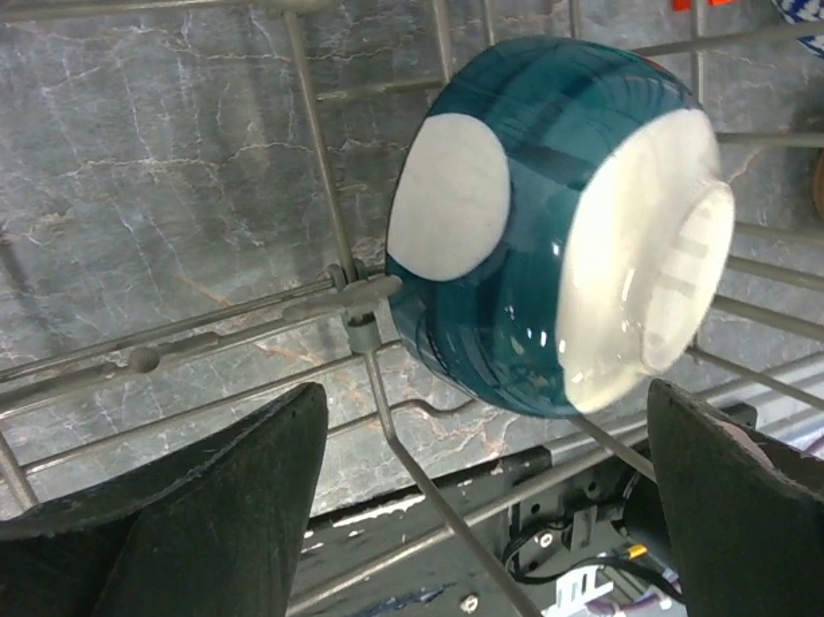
A gripper closing on the blue-white bowl near (563, 209) needs an opening of about 9.5 cm.
The blue-white bowl near (563, 209) lies at roughly 12.9 cm from the camera.
